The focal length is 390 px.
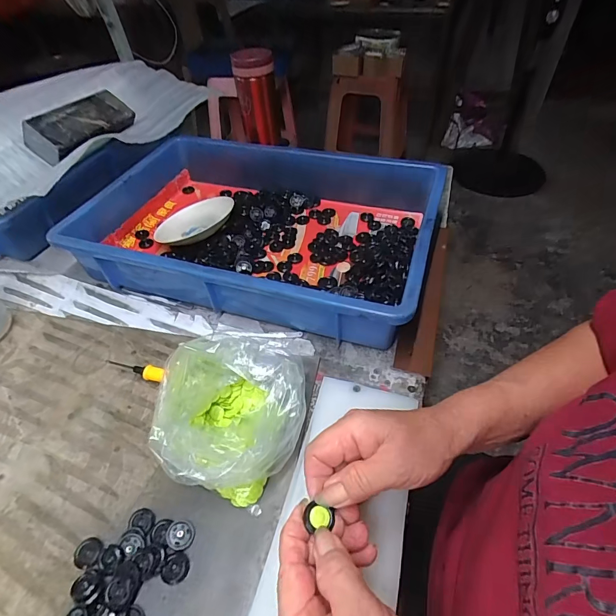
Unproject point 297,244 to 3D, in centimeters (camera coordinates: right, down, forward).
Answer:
(-1.5, -8.7, 53.2)

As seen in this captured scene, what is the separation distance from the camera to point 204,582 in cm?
28.0

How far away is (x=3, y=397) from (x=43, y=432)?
2.72 inches

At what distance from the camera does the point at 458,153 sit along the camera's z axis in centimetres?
179.3

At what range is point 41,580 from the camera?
285 mm

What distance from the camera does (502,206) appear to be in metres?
1.639

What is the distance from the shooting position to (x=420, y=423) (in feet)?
0.835

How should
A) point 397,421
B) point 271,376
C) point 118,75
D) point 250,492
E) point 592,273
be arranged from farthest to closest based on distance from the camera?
point 592,273, point 118,75, point 271,376, point 250,492, point 397,421

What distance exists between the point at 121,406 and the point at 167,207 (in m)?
0.339

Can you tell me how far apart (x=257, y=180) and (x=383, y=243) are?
0.249 m

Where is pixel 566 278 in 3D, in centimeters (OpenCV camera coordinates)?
(86.2, -9.9, 128.8)

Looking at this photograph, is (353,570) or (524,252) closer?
(353,570)

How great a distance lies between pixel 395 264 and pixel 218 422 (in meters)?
0.262

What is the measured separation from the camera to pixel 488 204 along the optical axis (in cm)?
163.9

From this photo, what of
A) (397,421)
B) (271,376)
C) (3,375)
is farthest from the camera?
(3,375)

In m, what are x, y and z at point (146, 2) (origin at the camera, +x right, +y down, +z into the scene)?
(-0.591, -1.122, 1.415)

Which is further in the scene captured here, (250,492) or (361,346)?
(361,346)

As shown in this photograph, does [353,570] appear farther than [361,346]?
No

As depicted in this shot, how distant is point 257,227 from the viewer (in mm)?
544

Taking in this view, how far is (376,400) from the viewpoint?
36.5 centimetres

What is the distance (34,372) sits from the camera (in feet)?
1.337

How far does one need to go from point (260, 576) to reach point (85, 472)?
0.178 meters

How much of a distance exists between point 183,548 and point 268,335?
0.211 m
